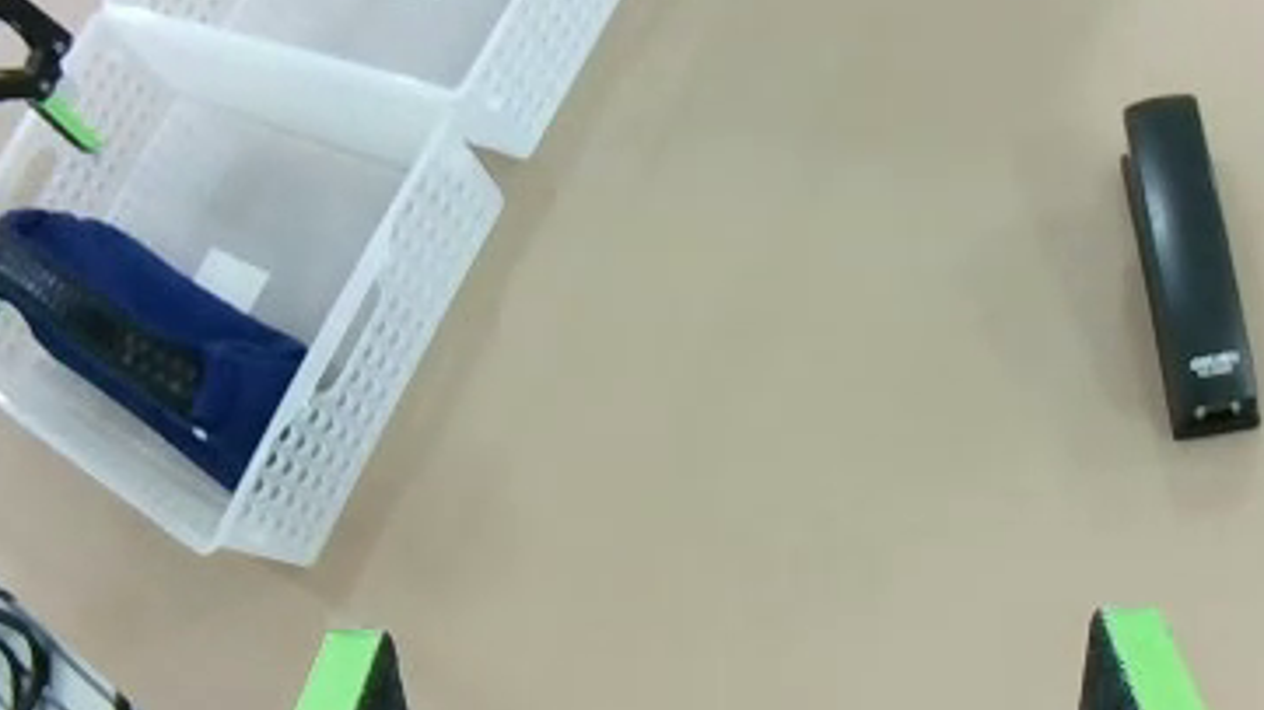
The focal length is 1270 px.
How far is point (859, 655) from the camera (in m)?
0.448
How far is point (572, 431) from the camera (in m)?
0.525
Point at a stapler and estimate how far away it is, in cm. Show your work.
Position in the image: (1188, 271)
Endpoints: (1156, 100), (1218, 430)
Size in the image = sqrt((1218 - 1156)**2 + (430 - 100)**2) = 336 px
Real size ~ 11.9 cm
Distance from the camera = focal length * real size / size in the image = 1270 * 11.9 / 336 = 45.0 cm
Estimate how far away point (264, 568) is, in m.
0.548
